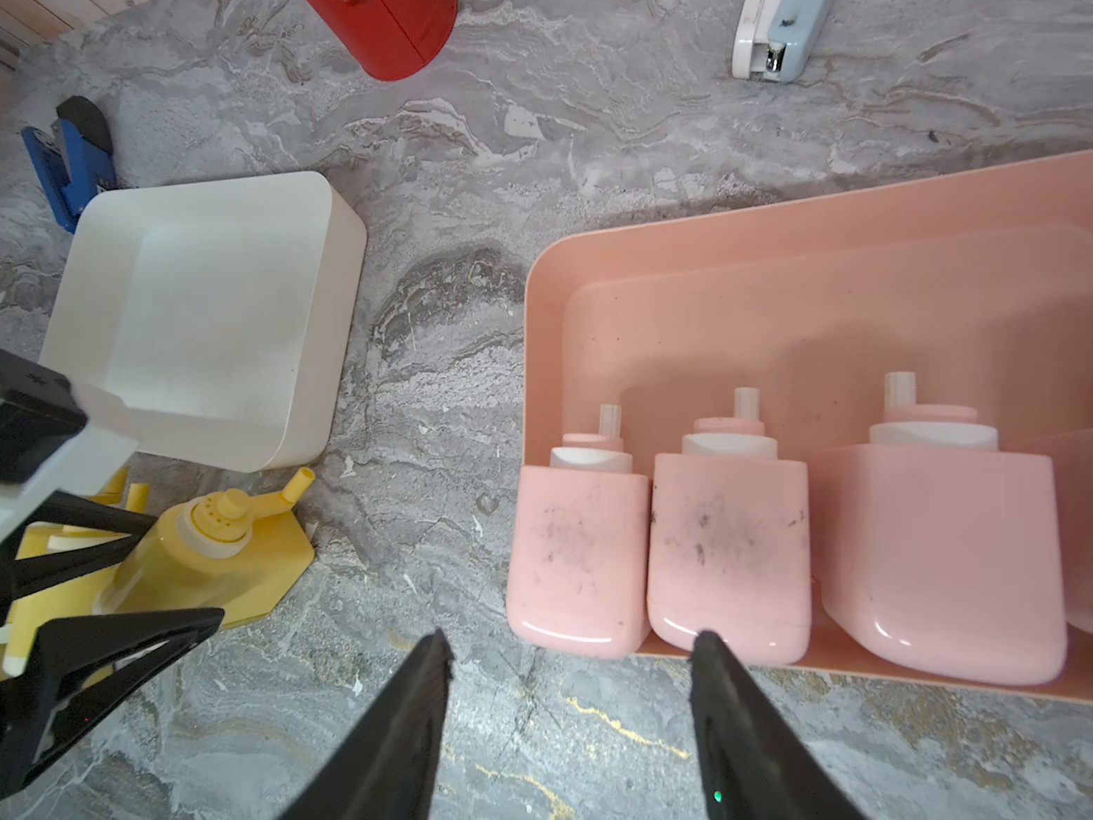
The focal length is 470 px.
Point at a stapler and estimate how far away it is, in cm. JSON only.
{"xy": [783, 14], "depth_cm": 24.1}
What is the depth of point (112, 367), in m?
0.401
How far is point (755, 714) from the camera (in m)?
0.070
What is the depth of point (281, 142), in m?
0.387
